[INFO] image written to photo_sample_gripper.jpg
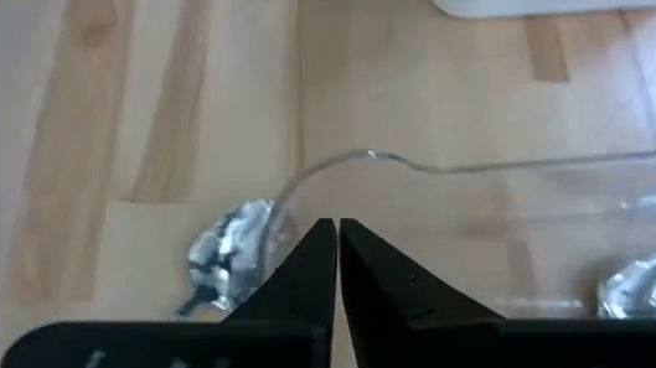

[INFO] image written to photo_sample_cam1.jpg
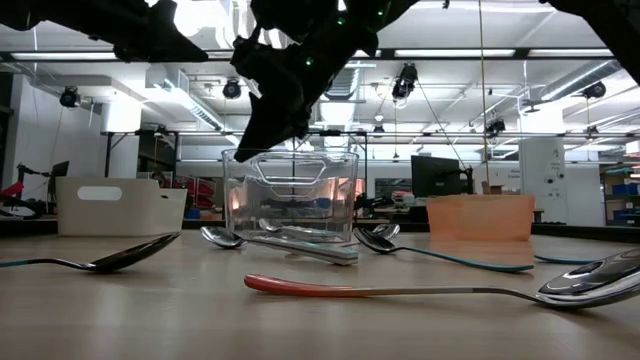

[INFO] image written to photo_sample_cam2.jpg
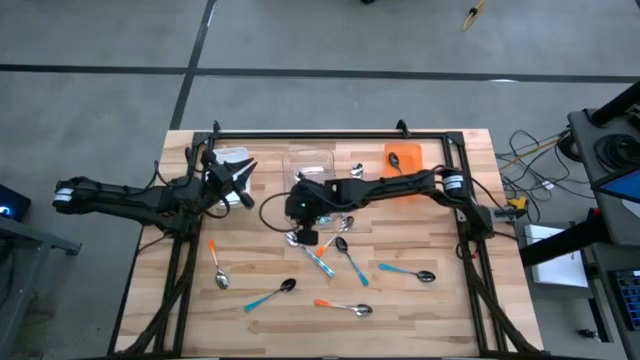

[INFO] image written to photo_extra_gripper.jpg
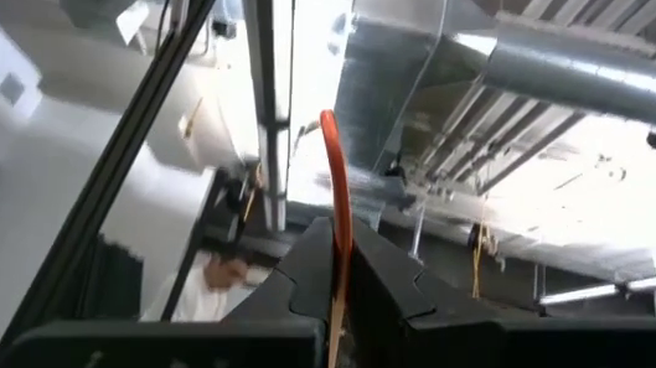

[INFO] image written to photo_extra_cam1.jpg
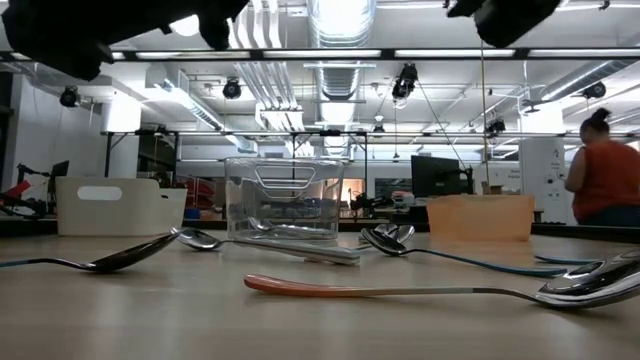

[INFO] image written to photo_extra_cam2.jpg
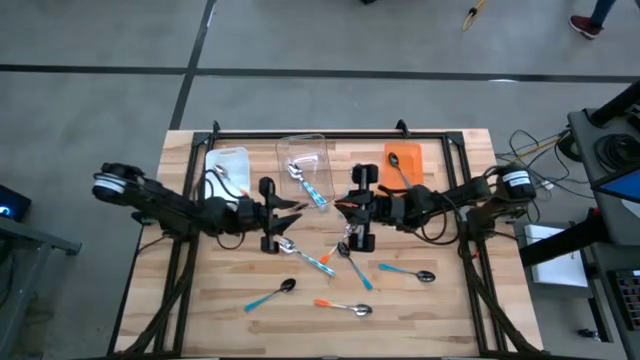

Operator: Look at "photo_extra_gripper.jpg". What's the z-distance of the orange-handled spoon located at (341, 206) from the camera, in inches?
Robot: 4 inches
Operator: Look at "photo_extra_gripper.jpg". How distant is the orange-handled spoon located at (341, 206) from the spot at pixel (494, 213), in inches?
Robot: 162 inches
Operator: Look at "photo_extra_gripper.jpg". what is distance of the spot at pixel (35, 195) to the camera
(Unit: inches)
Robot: 133 inches
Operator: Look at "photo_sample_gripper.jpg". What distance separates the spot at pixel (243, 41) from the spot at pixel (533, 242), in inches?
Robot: 8 inches
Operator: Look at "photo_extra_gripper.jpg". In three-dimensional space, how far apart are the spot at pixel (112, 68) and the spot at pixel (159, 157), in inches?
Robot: 36 inches
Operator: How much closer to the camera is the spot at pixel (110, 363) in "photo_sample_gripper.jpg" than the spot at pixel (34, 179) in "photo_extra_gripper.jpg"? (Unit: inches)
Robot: 133 inches
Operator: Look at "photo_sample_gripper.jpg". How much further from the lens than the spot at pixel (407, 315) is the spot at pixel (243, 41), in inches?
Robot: 7 inches
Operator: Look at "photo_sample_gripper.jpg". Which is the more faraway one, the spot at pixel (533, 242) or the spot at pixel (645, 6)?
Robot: The spot at pixel (645, 6)
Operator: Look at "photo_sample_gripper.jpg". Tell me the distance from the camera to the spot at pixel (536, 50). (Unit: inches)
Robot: 10 inches
